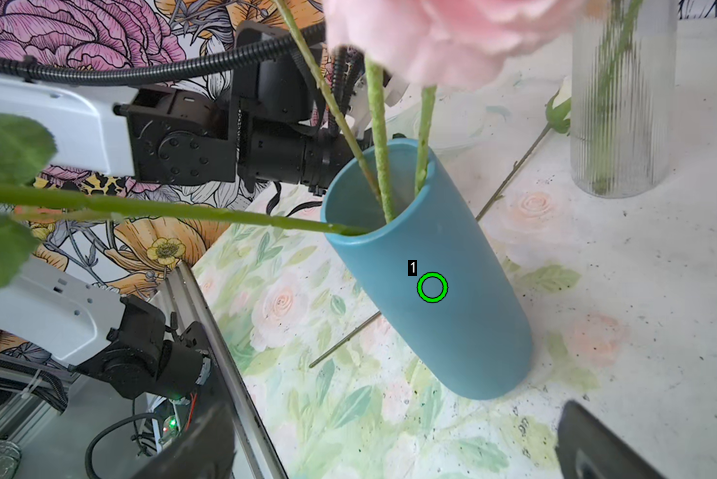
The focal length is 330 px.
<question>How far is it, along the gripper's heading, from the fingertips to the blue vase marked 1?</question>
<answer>around 9cm</answer>
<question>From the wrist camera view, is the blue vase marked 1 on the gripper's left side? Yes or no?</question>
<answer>no</answer>
